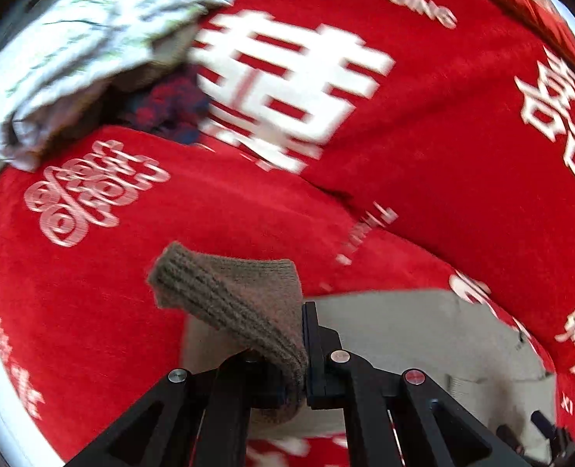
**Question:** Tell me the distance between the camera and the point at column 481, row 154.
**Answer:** 24.8 cm

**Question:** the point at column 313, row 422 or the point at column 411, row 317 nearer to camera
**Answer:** The point at column 313, row 422

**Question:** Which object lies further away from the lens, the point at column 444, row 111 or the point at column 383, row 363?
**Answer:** The point at column 444, row 111

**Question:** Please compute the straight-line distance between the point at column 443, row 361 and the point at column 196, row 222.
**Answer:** 30.2 cm

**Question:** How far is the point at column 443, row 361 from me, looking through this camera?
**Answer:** 18.7 cm

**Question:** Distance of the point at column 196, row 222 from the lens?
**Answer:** 23.8 cm

